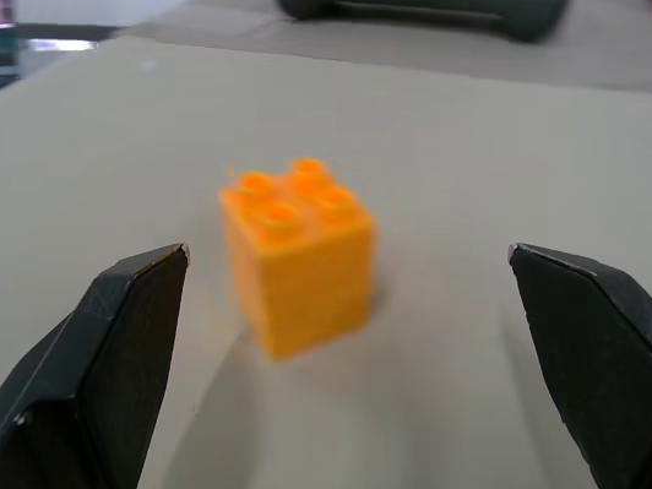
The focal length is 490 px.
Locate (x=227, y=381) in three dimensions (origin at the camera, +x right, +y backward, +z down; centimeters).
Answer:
(-2.6, -12.8, 3.6)

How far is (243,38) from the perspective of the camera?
1.117ft

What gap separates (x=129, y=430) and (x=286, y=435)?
5.3cm

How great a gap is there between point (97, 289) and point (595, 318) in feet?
0.250

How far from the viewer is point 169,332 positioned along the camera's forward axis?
0.090 metres

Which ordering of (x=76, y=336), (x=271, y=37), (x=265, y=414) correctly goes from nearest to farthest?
(x=76, y=336), (x=265, y=414), (x=271, y=37)

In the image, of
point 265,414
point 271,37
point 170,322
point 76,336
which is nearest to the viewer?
point 76,336

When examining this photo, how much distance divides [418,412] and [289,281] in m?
0.045

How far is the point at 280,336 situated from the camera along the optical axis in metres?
0.127

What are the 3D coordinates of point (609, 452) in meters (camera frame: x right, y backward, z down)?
(0.042, -0.072, 0.031)

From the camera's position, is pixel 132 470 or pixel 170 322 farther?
pixel 170 322

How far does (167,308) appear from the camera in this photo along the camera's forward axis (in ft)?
0.290

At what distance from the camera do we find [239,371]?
0.130m

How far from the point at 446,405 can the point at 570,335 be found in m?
0.046

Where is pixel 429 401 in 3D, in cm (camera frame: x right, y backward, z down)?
(2.6, -12.1, 3.9)

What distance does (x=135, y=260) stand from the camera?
3.37 inches

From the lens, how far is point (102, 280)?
0.073 metres

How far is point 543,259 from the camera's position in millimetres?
93

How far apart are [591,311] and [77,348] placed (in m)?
0.075

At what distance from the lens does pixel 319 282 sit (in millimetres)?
122

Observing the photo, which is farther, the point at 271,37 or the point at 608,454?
the point at 271,37

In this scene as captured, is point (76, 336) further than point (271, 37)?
No

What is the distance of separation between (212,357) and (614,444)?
0.097m
